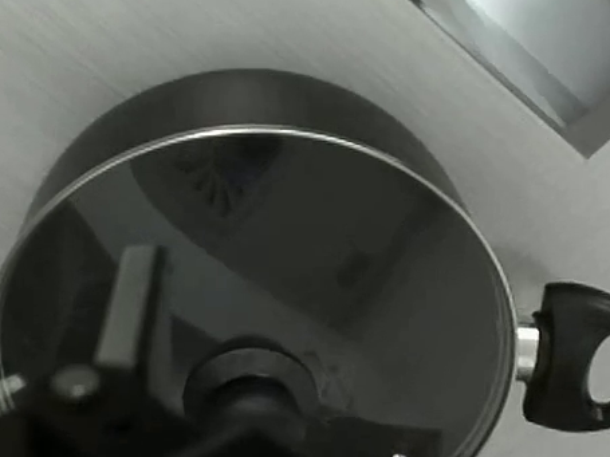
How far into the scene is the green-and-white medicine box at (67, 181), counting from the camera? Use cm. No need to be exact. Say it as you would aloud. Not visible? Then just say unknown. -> unknown
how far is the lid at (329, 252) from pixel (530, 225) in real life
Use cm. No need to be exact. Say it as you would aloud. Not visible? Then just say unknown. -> Seventeen centimetres
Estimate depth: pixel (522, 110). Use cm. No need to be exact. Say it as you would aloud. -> Fifty-three centimetres
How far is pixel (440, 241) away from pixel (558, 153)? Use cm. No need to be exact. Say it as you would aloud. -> Thirteen centimetres
